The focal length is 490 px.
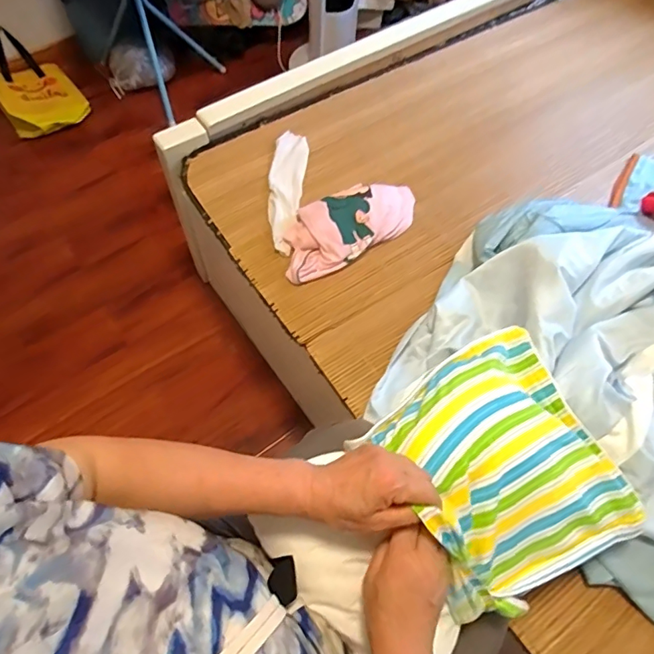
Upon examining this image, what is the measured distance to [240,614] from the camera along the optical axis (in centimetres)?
32.1

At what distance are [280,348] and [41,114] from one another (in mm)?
1122

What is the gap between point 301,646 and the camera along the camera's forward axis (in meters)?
0.338

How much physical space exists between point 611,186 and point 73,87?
5.483 ft

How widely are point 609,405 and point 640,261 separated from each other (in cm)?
26.5

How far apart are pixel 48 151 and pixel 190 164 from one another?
82.6 centimetres

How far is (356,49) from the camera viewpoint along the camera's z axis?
1.075 meters

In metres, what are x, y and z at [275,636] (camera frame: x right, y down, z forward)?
(-0.034, 0.206, 0.326)

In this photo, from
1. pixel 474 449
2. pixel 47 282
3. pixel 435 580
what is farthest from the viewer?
pixel 47 282

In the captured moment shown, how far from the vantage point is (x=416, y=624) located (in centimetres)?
42.5

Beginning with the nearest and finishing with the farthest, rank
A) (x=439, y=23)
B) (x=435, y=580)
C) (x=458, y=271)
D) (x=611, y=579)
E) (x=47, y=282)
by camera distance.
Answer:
(x=435, y=580) < (x=611, y=579) < (x=458, y=271) < (x=439, y=23) < (x=47, y=282)

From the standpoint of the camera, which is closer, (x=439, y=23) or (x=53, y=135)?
(x=439, y=23)

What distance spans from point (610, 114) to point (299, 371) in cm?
95.5

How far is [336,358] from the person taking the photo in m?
0.829

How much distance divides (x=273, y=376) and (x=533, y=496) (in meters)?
0.813

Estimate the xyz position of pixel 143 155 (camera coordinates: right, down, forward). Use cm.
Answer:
(-56.1, -52.4, 150.5)

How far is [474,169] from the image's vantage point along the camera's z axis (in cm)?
101.8

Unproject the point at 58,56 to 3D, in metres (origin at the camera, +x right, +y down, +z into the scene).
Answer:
(-0.926, -0.933, 1.697)

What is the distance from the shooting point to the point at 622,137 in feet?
3.604

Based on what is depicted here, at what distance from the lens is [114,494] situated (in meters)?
0.395

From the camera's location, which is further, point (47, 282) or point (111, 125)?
point (111, 125)

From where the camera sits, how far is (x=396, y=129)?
106.9 centimetres

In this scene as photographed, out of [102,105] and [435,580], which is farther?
[102,105]
